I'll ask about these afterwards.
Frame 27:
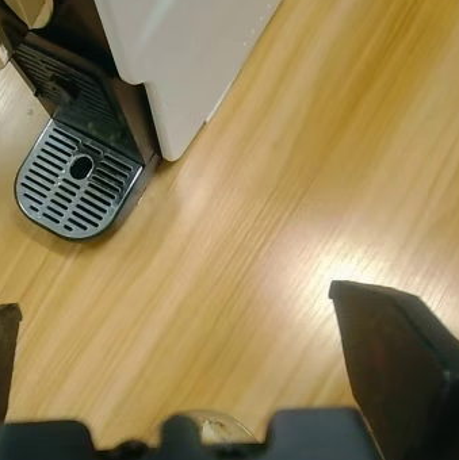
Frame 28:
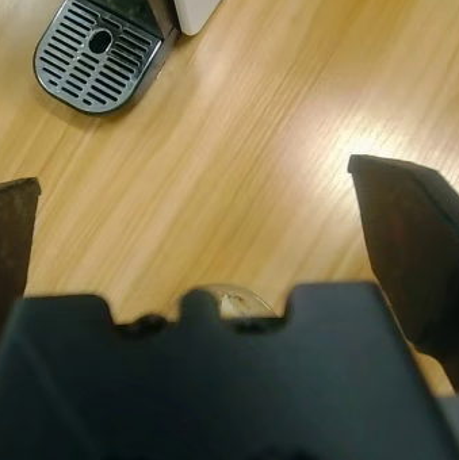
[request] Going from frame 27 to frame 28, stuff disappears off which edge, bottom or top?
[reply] top
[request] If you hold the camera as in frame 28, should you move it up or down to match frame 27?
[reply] up
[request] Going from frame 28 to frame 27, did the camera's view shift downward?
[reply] no
